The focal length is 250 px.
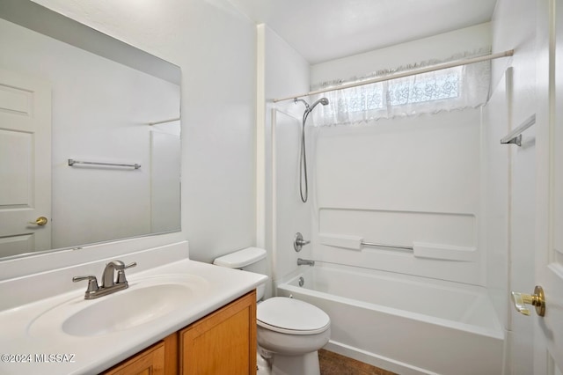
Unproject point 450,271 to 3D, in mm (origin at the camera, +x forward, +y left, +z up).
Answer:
(2148, -1437, -713)

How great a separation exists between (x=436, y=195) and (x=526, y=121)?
1295mm

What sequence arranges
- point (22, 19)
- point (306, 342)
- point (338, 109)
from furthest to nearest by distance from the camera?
1. point (338, 109)
2. point (306, 342)
3. point (22, 19)

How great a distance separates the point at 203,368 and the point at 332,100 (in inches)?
92.1

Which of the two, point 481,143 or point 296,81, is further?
point 296,81

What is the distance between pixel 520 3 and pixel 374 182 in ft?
5.01

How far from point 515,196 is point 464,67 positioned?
3.93 ft

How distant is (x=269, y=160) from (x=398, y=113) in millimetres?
1220

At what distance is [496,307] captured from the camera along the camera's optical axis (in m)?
1.66

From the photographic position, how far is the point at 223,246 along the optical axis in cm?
170

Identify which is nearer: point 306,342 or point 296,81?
point 306,342

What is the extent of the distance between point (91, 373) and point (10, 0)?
1.20 m

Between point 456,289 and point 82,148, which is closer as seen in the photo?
point 82,148

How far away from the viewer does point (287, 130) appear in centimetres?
232

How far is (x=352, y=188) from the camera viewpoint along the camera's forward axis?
2.57 meters

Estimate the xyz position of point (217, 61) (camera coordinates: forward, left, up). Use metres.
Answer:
(1.67, 0.42, 0.83)

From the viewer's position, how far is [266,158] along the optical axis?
2.05m

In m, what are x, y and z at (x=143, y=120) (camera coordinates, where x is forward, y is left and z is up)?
(1.26, 0.69, 0.34)

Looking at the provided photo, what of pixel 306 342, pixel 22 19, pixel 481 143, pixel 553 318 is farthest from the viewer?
pixel 481 143

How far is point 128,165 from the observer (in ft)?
3.94

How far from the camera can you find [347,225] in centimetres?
260

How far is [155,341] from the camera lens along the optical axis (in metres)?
0.69

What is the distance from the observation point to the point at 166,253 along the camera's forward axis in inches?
50.7
